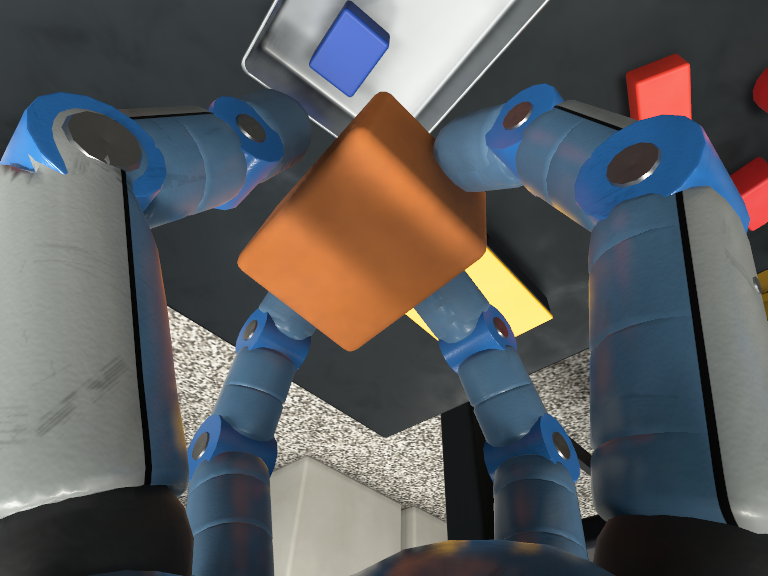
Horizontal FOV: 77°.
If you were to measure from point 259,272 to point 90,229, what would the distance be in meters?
0.063

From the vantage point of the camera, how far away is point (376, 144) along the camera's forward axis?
0.097 metres

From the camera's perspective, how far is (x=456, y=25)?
0.361 meters

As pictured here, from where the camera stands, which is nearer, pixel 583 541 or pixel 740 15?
pixel 583 541

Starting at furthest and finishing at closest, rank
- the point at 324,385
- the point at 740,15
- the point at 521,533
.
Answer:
the point at 324,385 → the point at 740,15 → the point at 521,533

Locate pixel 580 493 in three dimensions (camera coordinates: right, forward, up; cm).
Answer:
(109.8, 268.7, -114.8)

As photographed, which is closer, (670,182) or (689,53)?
(670,182)

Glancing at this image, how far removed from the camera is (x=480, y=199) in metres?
0.122

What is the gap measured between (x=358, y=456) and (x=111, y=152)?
2594 mm

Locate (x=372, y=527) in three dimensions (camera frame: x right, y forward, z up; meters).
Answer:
(-0.062, 2.580, -1.285)

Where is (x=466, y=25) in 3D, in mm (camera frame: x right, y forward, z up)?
(62, 361, 197)

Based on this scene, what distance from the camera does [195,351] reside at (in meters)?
1.959

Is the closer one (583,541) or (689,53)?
(583,541)

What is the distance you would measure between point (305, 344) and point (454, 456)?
114.0cm

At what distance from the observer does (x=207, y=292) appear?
0.565 metres

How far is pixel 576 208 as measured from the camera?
0.252 feet

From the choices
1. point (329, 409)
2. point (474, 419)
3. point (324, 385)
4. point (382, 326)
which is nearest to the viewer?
point (382, 326)

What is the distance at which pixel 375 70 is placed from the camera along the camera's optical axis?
385 millimetres

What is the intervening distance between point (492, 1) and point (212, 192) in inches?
13.58

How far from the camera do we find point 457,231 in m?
0.104

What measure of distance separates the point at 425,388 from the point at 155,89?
48.2 centimetres

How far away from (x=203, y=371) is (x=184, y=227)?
1.698 meters

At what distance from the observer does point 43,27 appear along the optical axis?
0.375 m
